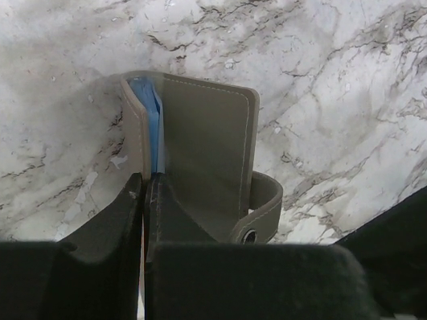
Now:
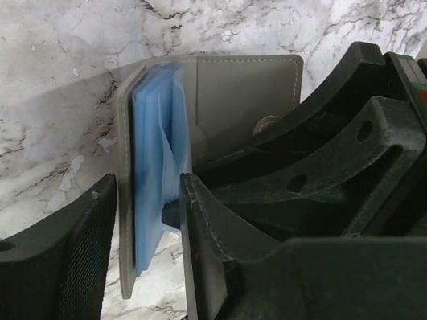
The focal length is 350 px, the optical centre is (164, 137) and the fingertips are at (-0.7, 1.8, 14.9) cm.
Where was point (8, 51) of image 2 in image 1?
[33, 82]
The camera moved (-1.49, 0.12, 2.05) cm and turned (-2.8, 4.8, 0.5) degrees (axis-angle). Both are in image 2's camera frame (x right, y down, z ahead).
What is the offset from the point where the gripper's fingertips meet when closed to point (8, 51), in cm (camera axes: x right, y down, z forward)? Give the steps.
Match in image 1: (33, 82)
Lens distortion: small
Without the rotation = (33, 82) rotated by (2.8, -4.8, -0.5) degrees = (-4, 63)
Shift in x = -4 − 8 = -12 px
Pixels from centre = -4 − 164 = -168 px
Depth = (focal length × move right − pixels from centre × move ahead) ÷ shift = (350 × (-1.49) − (-168) × 2.05) ÷ (-12) = (-521.5 − (-344.4)) ÷ (-12) = -177.1 ÷ (-12) = 14.8 cm
Right of the camera = (x − centre x) × depth ÷ focal length = (8 − 164) × 14.8 ÷ 350 = -6.6 cm
Down from the camera = (y − centre y) × depth ÷ focal length = (51 − 137) × 14.8 ÷ 350 = -3.6 cm
Offset = (right, down, depth) − fingertips = (-6.6, -3.6, 14.8) − (-0.7, 1.8, 14.9) = (-5.9, -5.4, -0.1) cm
Is that point where the fingertips would close? no
